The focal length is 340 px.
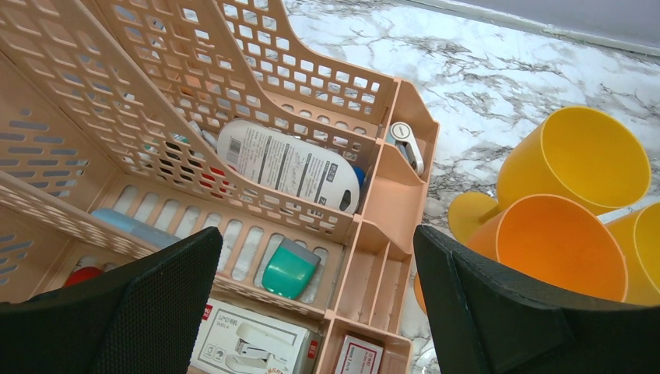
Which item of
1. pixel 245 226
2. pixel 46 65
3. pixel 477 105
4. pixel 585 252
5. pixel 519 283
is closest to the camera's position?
pixel 519 283

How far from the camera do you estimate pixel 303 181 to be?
1.108ft

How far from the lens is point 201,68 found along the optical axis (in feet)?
0.979

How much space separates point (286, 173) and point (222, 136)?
8.5cm

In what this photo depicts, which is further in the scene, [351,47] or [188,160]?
[351,47]

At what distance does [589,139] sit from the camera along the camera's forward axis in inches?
10.53

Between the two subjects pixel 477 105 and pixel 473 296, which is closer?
pixel 473 296

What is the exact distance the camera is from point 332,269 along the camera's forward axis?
0.347m

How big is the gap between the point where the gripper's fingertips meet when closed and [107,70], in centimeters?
15.9

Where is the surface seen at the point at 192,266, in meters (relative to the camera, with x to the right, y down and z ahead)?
(-0.049, 0.026, 0.117)

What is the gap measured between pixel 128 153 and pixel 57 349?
0.295 meters

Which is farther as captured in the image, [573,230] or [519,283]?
[573,230]

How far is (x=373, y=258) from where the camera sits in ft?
1.146

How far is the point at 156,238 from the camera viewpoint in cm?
32.3

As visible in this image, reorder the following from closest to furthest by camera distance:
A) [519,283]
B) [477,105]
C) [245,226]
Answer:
[519,283], [245,226], [477,105]

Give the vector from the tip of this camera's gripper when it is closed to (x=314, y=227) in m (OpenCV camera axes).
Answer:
(-0.011, 0.017, 0.184)

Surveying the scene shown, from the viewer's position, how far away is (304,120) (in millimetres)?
320

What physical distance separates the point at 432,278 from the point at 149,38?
11.87 inches

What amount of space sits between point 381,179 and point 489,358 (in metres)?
0.294

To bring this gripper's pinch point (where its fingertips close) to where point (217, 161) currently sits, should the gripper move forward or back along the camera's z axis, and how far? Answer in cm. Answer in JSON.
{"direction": "forward", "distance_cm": 11.4}

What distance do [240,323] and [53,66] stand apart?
219mm

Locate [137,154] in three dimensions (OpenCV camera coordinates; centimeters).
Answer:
(-18.0, -3.3, 30.7)

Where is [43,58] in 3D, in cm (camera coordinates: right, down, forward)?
(-17.5, -8.0, 20.1)

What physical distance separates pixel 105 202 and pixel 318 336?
260 millimetres

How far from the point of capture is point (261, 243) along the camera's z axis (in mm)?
351

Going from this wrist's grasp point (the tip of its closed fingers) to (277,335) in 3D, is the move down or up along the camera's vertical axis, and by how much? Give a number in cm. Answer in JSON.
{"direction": "down", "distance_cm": 9.2}

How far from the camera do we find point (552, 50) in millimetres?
527
